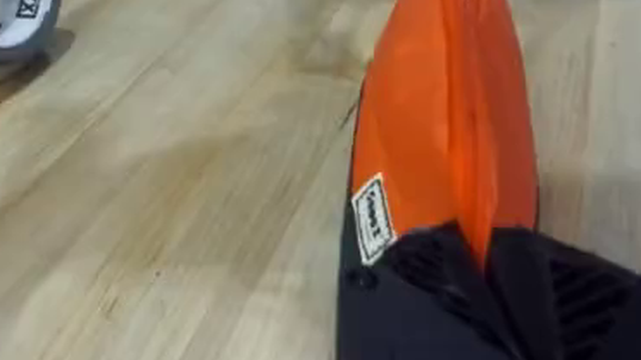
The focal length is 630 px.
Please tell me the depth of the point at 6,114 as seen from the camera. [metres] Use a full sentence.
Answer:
Relative to the camera, the point at 6,114 sits at a depth of 0.373 m.
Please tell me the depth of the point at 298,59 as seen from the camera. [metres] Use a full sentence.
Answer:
The point at 298,59 has a depth from the camera of 0.419 m.
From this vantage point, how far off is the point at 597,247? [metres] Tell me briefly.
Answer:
The point at 597,247 is at a depth of 0.299 m.
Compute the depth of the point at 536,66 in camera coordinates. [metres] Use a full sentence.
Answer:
The point at 536,66 appears at a camera distance of 0.414 m.
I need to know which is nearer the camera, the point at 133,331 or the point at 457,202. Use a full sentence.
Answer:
Between the point at 457,202 and the point at 133,331, the nearer to the camera turns out to be the point at 457,202.
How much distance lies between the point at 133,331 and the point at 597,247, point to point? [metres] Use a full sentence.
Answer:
The Euclidean distance from the point at 133,331 to the point at 597,247 measures 0.217 m.
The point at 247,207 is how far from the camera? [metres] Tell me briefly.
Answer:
The point at 247,207 sits 0.317 m from the camera.
